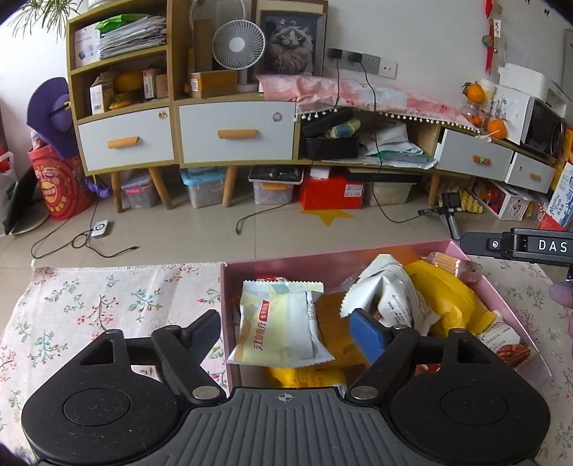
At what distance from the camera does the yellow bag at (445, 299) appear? Roughly 19.5 centimeters from the viewpoint.
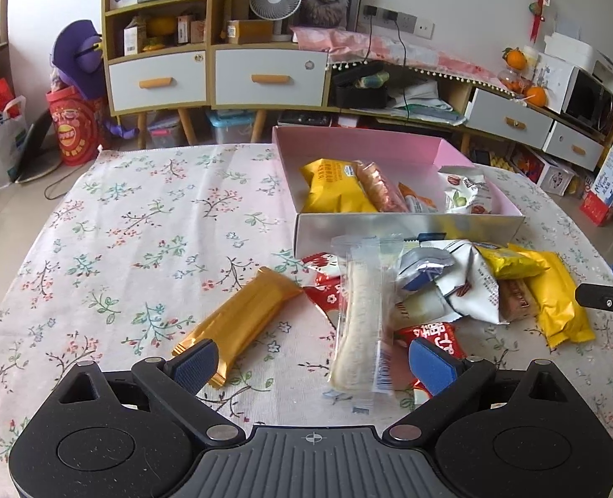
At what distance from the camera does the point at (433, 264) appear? Roughly 20.8 centimeters from the viewpoint.
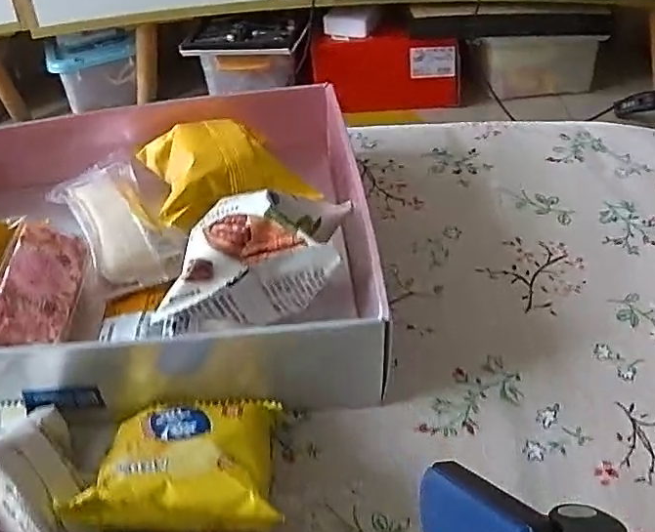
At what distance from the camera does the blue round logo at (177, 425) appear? Roughly 24.4 centimeters from the viewpoint.
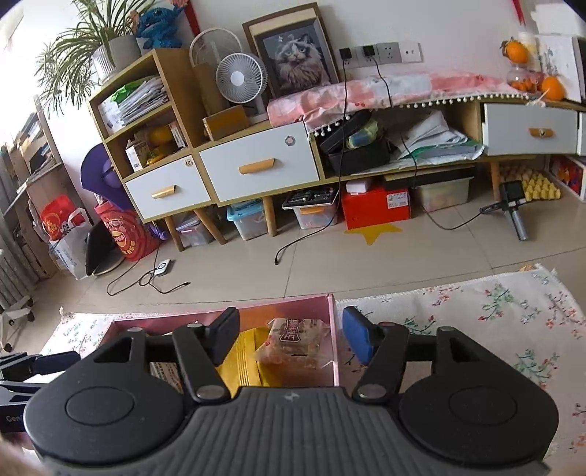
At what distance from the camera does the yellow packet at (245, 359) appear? Roughly 17.6 centimeters from the viewpoint.
